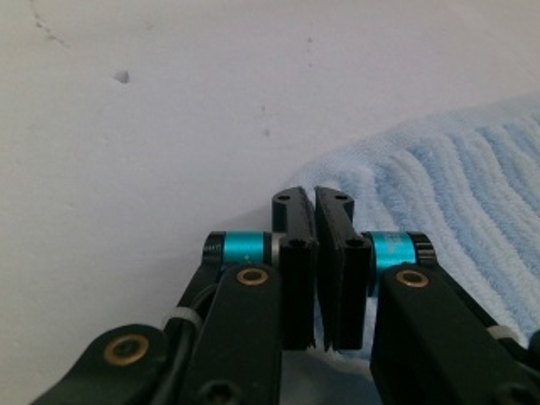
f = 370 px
Of point (206, 259) and point (383, 22), nearest the camera position is point (206, 259).
Of point (399, 353) and point (215, 162), the one with the larger depth is point (215, 162).
In camera coordinates, point (404, 302) has a depth of 2.5 inches.
A straight line from point (149, 44) to point (399, 353) would be 5.8 inches long.
